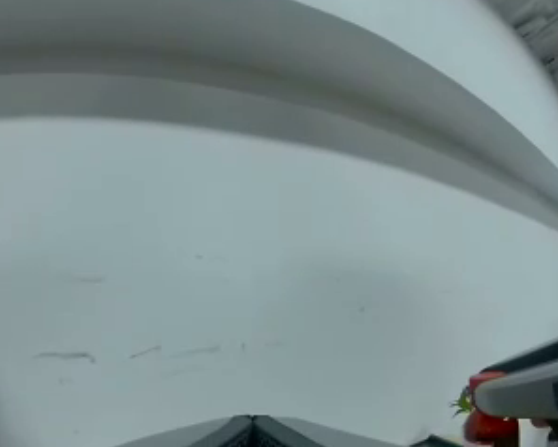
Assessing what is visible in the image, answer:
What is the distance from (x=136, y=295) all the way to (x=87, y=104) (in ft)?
1.025

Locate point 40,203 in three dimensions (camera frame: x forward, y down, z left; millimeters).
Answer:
(314, -39, 320)

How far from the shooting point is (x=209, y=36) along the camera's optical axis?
0.445 meters

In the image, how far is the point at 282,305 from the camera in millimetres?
414

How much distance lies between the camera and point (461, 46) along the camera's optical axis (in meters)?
0.678

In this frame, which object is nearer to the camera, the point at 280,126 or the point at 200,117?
the point at 200,117

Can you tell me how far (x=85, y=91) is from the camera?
0.388 metres

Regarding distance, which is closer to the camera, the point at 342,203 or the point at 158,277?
the point at 158,277

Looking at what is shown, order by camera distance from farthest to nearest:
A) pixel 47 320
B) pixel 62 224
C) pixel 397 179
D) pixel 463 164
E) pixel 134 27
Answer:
pixel 463 164, pixel 397 179, pixel 134 27, pixel 62 224, pixel 47 320

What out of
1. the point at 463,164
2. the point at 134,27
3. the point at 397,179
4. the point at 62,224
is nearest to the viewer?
the point at 62,224

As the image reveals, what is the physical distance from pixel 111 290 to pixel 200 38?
1.411 ft

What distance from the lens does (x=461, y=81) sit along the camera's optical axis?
57.7 centimetres

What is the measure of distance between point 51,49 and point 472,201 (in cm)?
103.0

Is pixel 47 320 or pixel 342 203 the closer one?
pixel 47 320

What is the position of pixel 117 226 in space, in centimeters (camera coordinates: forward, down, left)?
(35.0, -0.2, 21.7)

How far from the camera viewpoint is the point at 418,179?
0.653m

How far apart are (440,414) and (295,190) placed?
0.562m

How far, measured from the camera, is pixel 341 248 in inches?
19.34

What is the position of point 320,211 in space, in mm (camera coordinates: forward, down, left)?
(497, -22, -72)

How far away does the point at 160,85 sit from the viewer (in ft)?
1.461

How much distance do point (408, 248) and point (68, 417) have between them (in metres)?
0.650

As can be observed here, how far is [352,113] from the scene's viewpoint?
0.618m

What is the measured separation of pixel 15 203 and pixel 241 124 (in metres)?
0.369
